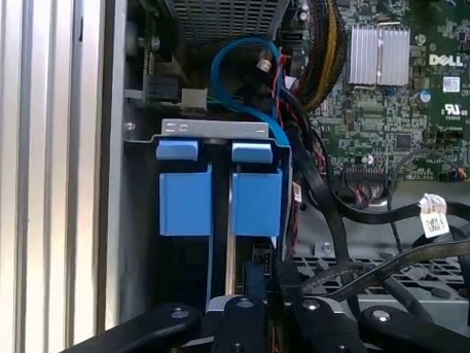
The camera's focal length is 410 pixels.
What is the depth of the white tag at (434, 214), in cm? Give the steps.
Real size ~ 1.2 cm
Edges: (419, 216), (445, 214)
Size in the image = sqrt((445 - 419)**2 + (216 - 214)**2) = 26 px
Distance from the camera = focal length * real size / size in the image = 410 * 1.2 / 26 = 18.9 cm
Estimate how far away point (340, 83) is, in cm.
30.3
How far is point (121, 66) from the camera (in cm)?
15.5
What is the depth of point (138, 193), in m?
0.19
